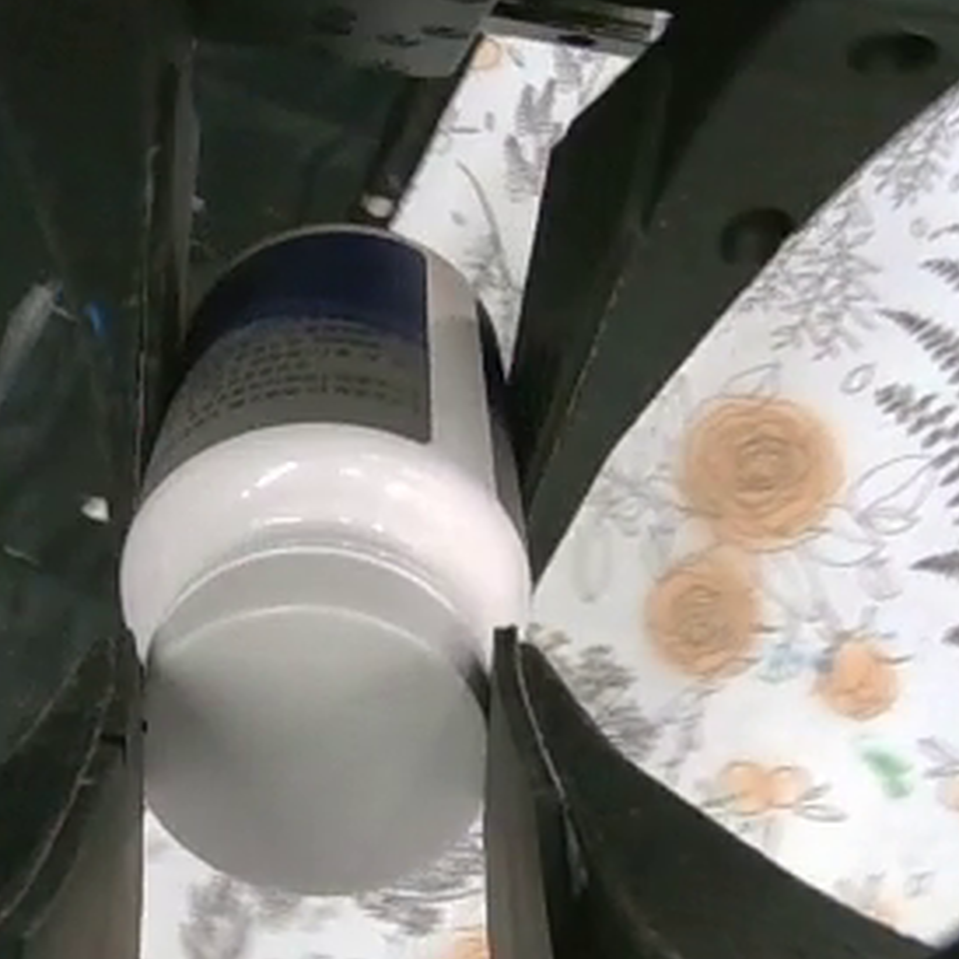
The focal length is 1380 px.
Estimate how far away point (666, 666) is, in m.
0.339
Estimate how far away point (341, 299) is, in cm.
18.3
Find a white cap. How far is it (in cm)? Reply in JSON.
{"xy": [309, 701], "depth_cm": 14.5}
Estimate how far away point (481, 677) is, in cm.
14.7
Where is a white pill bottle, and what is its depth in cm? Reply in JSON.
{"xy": [323, 579], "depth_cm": 14.4}
